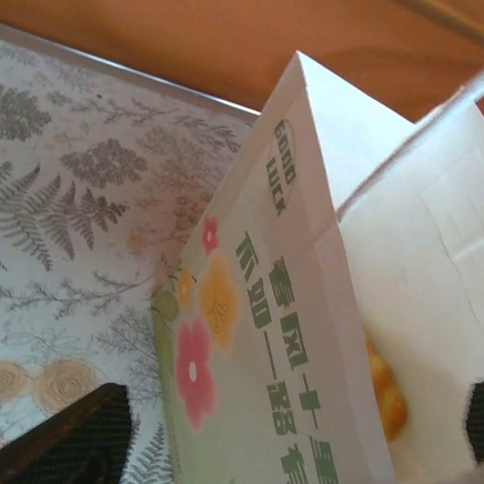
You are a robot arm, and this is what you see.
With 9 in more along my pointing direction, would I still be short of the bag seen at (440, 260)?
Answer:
no
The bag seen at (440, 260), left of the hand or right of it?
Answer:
Right.
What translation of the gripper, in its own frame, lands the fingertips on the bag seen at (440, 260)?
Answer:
Right 3.1 in, down 1.4 in, forward 5.6 in.
